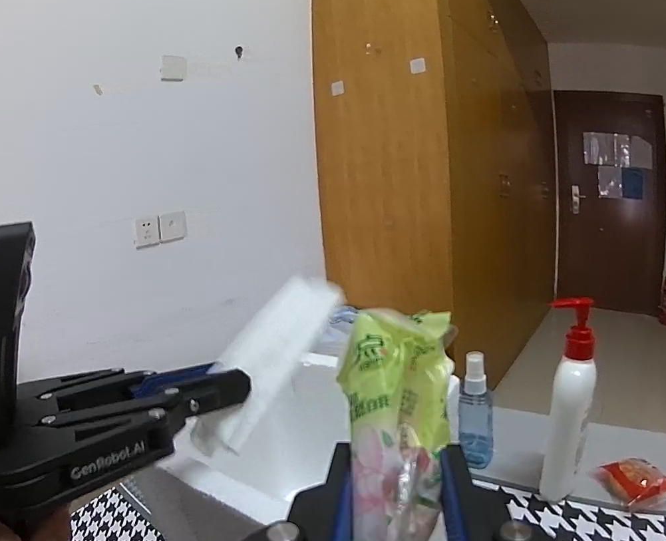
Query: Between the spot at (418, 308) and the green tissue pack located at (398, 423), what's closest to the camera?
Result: I'd say the green tissue pack located at (398, 423).
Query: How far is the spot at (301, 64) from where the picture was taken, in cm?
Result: Around 159.1 cm.
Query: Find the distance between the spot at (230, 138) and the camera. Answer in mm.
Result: Approximately 1366 mm.
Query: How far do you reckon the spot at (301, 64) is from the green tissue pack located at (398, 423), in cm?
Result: Around 176.3 cm, point to point.
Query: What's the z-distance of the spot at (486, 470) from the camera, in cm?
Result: 37.7 cm or so.
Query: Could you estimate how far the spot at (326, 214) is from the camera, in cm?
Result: Somewhere near 174.5 cm.
